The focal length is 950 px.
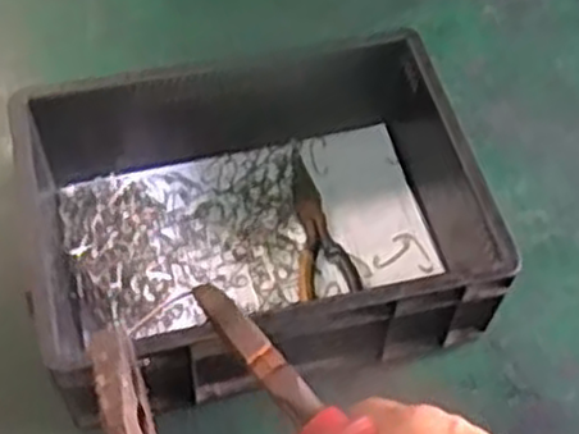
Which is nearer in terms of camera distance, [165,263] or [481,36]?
[165,263]

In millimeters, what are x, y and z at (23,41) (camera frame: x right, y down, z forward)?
(-258, -170, 923)

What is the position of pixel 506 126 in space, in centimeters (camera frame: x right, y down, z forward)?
(20.3, -8.5, 88.5)

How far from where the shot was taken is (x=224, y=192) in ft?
2.72

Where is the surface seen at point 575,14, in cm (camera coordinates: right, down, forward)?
(29.3, -20.7, 96.9)

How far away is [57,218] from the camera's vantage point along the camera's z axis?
803mm

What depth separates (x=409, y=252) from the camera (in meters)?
0.80

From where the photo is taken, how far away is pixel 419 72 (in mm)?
774

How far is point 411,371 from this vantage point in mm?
734

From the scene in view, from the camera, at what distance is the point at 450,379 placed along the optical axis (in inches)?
28.90

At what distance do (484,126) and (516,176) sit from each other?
0.06 meters

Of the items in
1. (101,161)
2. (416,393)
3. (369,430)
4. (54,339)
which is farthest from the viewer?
(101,161)

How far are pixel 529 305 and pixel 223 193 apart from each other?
0.28 meters

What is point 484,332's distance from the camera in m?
0.76

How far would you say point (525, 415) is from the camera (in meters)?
0.72

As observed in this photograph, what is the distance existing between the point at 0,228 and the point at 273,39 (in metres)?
0.31

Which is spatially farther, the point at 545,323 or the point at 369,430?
the point at 545,323

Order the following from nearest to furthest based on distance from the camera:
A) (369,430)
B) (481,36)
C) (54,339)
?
(369,430), (54,339), (481,36)

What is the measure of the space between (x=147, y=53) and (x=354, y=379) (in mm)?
394

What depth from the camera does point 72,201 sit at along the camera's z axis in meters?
0.81

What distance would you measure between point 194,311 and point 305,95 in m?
0.21

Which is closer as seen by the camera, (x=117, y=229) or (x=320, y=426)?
(x=320, y=426)

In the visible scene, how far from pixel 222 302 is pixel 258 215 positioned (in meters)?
0.49
